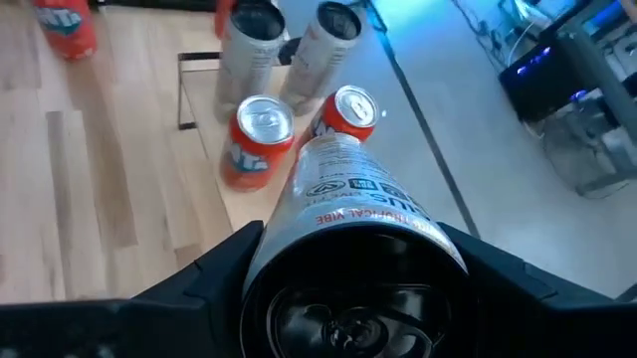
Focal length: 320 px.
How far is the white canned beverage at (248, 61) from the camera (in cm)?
33.3
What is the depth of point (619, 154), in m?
2.453
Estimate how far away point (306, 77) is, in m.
0.400
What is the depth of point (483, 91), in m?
2.515
